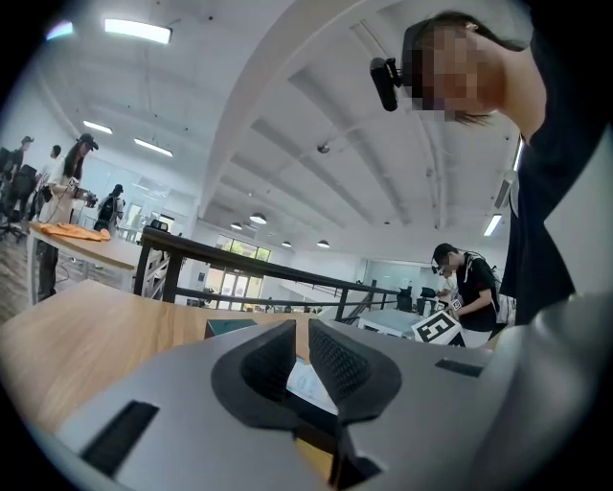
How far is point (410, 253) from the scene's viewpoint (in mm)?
4854

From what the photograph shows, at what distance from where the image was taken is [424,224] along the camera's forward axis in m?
4.697

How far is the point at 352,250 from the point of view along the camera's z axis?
649.2 centimetres

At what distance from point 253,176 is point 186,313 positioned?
5.071 meters

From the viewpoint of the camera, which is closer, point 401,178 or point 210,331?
point 210,331

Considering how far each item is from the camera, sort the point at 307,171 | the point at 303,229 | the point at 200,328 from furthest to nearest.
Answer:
1. the point at 303,229
2. the point at 307,171
3. the point at 200,328

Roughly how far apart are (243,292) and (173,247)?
860.3 centimetres

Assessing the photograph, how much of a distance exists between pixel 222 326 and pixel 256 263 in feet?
1.658

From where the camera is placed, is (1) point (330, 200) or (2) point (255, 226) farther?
(2) point (255, 226)

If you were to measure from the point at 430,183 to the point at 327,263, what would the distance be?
5.553 meters

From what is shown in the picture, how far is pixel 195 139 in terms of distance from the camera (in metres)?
3.043

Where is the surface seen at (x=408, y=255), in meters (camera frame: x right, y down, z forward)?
(3.960, 0.369, 4.886)

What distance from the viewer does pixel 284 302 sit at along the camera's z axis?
40.71 inches

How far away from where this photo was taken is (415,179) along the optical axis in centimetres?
293.6

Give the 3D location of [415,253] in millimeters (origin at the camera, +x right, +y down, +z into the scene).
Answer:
(4155, 291, 4725)

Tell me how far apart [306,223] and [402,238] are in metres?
4.456

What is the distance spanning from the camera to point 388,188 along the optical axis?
3.624 m

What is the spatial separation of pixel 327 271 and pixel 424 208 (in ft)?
16.449

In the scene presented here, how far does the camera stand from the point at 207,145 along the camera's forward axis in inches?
129.91

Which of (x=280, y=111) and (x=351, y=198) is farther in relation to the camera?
(x=351, y=198)

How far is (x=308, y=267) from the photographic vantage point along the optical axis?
780.1 cm

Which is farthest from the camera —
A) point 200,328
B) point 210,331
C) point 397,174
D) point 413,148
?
point 397,174

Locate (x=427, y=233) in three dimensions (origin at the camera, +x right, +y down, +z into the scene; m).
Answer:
(4.640, -0.475, 4.543)
